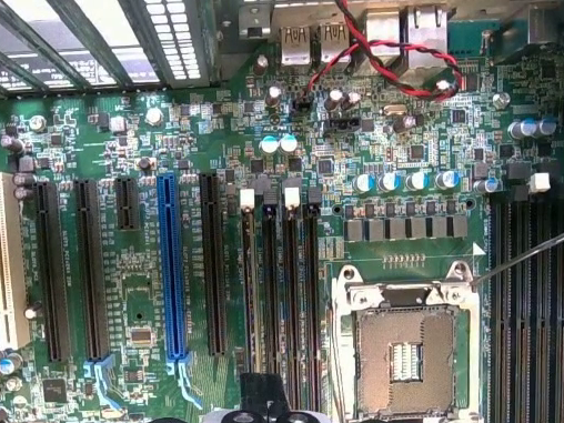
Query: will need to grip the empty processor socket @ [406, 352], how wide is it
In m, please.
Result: 0.049 metres
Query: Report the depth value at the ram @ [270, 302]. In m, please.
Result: 0.221 metres
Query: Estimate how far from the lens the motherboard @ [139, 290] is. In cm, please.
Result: 22.4 centimetres
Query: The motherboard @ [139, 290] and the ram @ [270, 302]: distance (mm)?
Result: 67 millimetres
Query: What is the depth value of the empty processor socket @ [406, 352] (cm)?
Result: 22.3 centimetres
